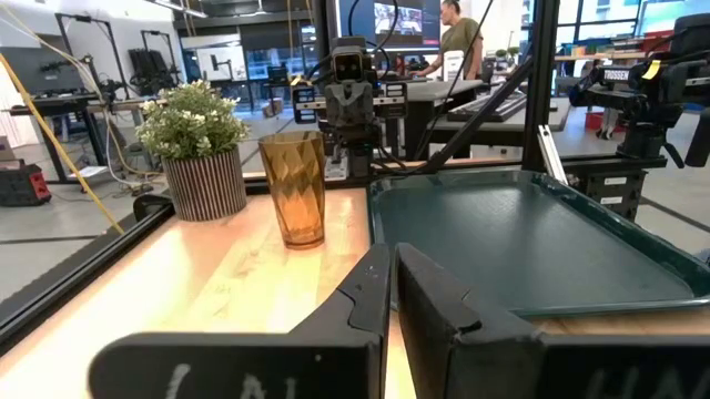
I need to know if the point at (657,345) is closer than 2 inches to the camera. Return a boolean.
True
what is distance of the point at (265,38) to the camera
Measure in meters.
Close to 4.827 meters.
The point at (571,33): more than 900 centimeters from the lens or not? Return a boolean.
False
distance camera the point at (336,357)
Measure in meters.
It's 0.034 meters away.
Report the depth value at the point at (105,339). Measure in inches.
That's 14.1 inches.
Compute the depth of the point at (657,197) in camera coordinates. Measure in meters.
Its depth is about 2.595 meters.
